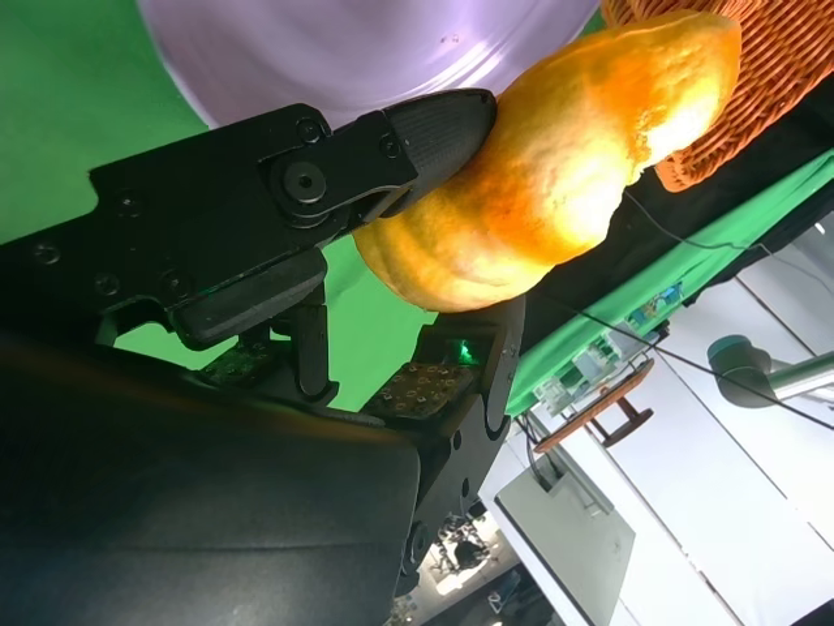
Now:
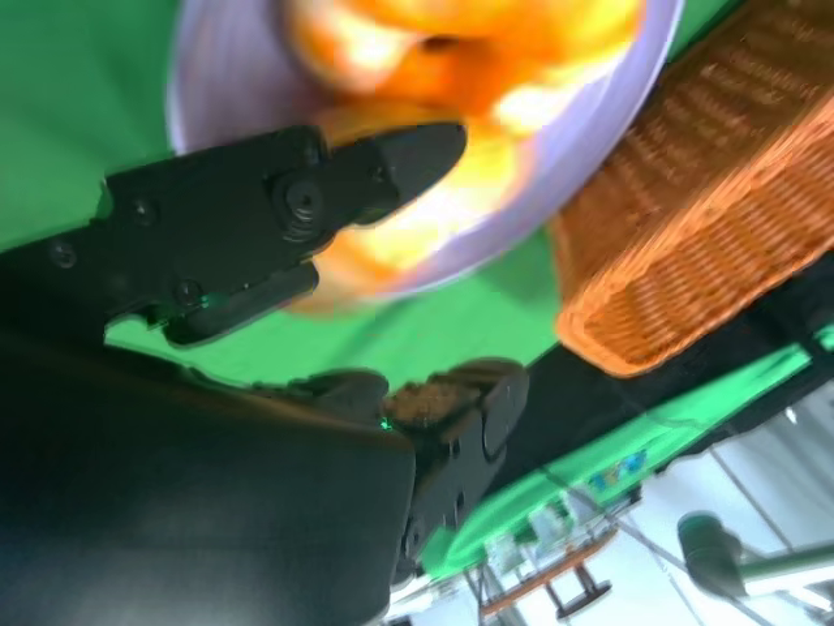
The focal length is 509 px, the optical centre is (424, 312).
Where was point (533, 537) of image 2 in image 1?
[579, 378]
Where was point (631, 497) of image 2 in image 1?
[660, 333]
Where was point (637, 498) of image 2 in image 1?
[666, 334]
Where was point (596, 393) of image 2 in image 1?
[630, 230]
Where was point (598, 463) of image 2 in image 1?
[638, 299]
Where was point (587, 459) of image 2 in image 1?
[626, 297]
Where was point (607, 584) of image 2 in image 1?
[649, 412]
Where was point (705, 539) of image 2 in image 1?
[737, 359]
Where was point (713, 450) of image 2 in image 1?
[737, 275]
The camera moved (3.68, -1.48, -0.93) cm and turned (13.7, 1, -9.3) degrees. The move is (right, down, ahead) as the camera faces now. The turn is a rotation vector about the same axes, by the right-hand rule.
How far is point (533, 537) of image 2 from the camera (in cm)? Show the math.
In image 1: (579, 378)
Lens distortion: small
Without the rotation = (579, 378) rotated by (-13.7, -1, 9.3) degrees = (556, 533)
Parallax in x = 556 - 533 = 23 px
Pixels from centre = 556 - 424 = 132 px
Depth = (focal length · move right - pixels from centre · move ahead) / parallax = (509 · 3.68 - 132 · (-0.93)) / 23 = (1873.12 - (-122.76)) / 23 = 1995.88 / 23 = 86.8 cm
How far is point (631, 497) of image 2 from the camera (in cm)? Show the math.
In image 1: (660, 333)
Lens distortion: small
Without the rotation = (660, 333) rotated by (-13.7, -1, 9.3) degrees = (644, 497)
Parallax in x = 644 - 631 = 13 px
Pixels from centre = 644 - 424 = 220 px
Depth = (focal length · move right - pixels from centre · move ahead) / parallax = (509 · 3.68 - 220 · (-0.93)) / 13 = (1873.12 - (-204.6)) / 13 = 2077.72 / 13 = 159.8 cm
